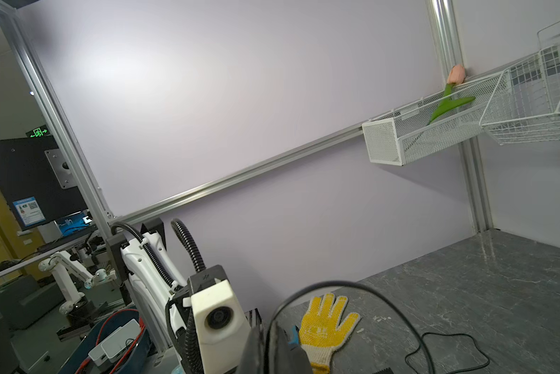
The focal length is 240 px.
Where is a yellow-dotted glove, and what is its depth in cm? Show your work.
Location: (323, 337)
Edge pixels: (302, 319), (344, 343)
Apparent size = √((344 - 302)² + (343 - 319)²) = 48 px
Real size ≈ 11.5 cm
Depth = focal length × real size / apparent size = 240 × 11.5 / 48 = 57.5 cm
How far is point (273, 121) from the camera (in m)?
0.647
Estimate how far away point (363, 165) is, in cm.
68.4
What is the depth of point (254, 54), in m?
0.616
